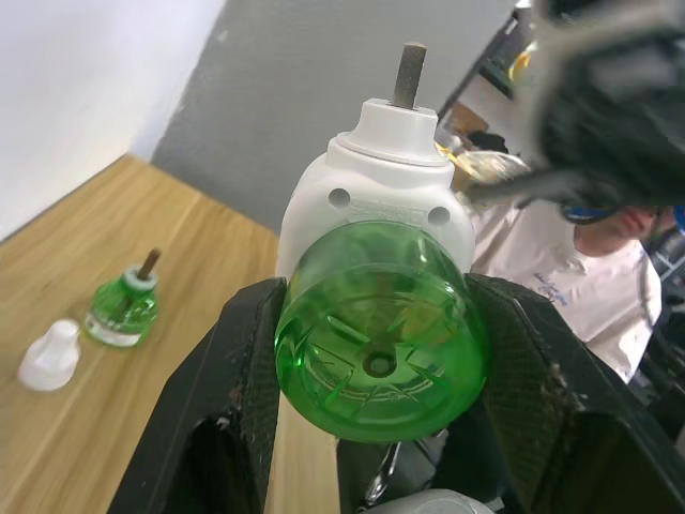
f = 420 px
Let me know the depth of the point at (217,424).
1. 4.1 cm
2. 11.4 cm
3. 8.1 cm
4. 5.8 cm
4. 5.8 cm
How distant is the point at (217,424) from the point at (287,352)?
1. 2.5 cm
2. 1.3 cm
1. 2.5 cm
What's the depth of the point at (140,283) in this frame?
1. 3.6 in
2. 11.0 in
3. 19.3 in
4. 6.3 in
2. 11.0 in
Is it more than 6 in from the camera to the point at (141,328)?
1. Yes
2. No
1. Yes
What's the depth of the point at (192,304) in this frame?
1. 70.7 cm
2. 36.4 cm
2. 36.4 cm
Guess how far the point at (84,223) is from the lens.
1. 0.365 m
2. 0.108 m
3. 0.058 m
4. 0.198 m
1. 0.365 m
